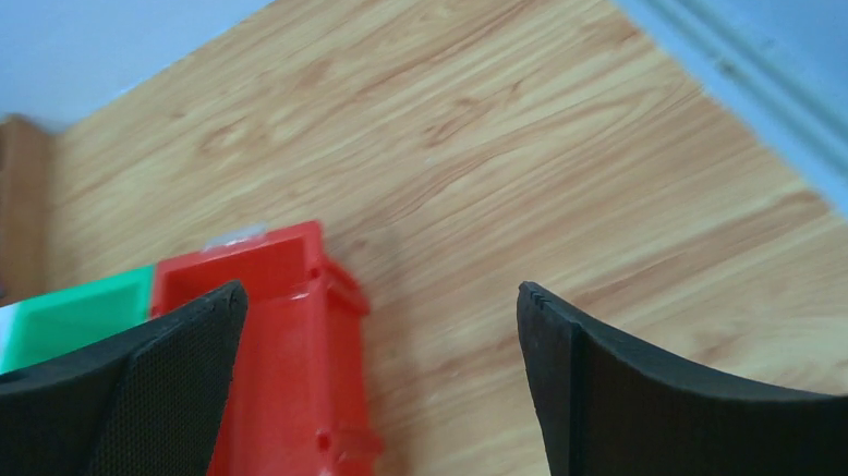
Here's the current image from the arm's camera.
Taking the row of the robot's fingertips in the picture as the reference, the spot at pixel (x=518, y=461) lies below it.
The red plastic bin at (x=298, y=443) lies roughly 0.203 meters from the fingertips.
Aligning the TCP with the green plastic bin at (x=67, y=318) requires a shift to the left.
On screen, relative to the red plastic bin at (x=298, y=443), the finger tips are higher.
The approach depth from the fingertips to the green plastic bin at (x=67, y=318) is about 0.092 meters.
